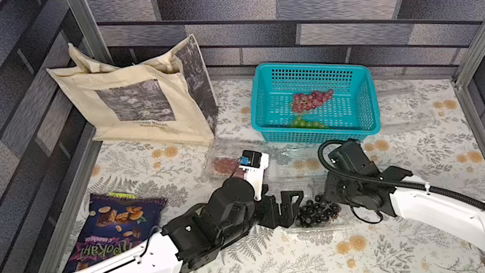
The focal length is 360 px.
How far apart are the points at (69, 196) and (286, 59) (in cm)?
76.9
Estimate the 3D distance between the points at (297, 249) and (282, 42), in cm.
63.0
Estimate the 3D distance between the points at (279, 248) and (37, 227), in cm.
58.6
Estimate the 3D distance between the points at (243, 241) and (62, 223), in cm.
49.6
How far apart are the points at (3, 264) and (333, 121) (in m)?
0.887
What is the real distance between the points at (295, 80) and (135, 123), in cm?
49.8
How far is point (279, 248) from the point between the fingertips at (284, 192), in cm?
17.8
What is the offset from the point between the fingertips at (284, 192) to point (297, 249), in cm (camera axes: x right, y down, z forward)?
3.5, 15.7, 8.9
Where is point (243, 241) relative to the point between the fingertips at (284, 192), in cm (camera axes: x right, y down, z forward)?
-9.6, 14.0, 10.0
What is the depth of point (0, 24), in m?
0.752
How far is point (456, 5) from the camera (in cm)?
106.9
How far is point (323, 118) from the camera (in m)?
1.132
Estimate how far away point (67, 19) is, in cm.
100.5
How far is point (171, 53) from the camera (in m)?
0.888
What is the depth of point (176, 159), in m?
1.042
